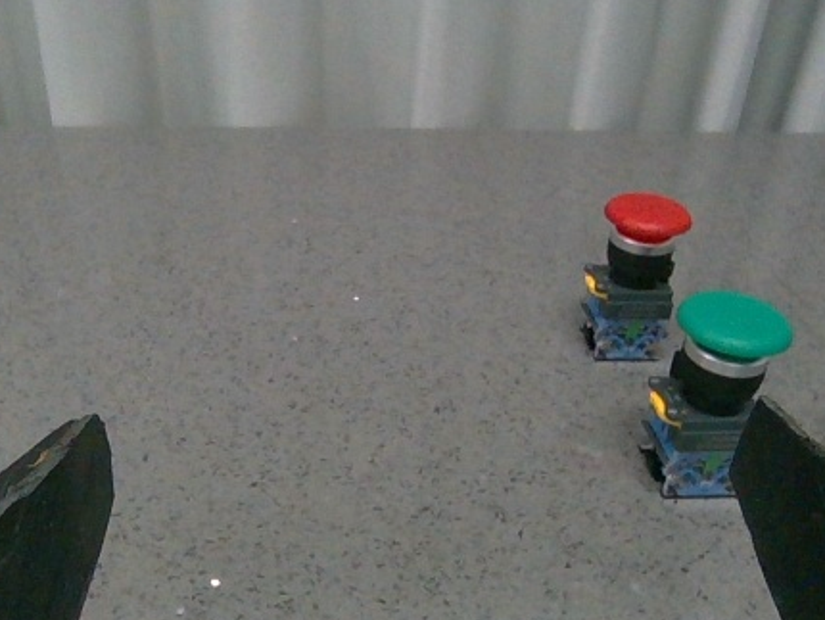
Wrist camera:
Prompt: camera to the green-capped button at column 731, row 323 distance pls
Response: Roughly 26.7 cm.

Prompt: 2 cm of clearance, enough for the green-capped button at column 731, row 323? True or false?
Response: False

